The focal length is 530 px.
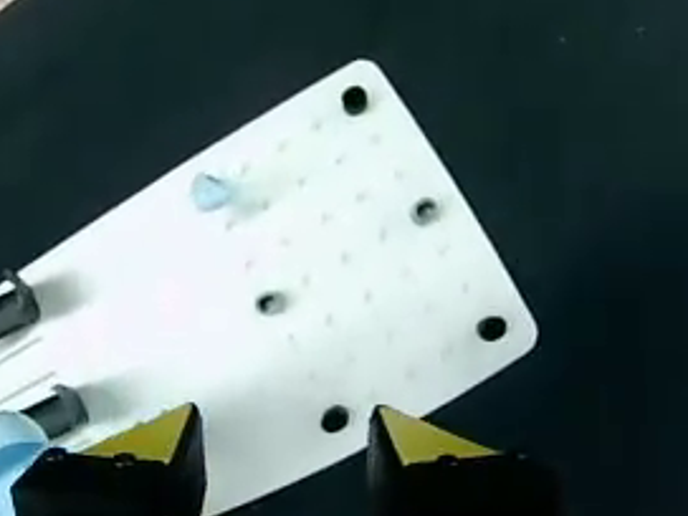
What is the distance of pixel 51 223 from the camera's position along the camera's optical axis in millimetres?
261

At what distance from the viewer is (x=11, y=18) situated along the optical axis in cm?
27.3

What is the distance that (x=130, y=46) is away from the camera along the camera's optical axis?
265 mm

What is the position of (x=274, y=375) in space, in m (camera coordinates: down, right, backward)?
(0.055, -0.031, -0.241)

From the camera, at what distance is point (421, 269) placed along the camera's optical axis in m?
0.24

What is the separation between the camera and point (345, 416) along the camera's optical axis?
0.759 ft

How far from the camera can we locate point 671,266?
9.50 inches

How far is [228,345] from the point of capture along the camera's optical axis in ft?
0.80

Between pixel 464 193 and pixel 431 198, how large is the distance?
0.80 inches

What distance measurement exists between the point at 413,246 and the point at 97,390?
0.17 meters

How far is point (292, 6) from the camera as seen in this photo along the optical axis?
260 millimetres

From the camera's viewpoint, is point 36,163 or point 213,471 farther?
point 36,163

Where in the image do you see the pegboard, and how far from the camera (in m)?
(327,256), 0.243 m

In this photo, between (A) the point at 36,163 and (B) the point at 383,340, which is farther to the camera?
(A) the point at 36,163

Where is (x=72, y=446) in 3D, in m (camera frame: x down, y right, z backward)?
(0.103, -0.140, -0.243)

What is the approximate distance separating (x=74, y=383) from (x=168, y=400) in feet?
0.17

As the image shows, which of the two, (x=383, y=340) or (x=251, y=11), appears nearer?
(x=383, y=340)

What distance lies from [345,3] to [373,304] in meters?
0.16

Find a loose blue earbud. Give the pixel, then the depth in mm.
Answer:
[213,193], 214 mm
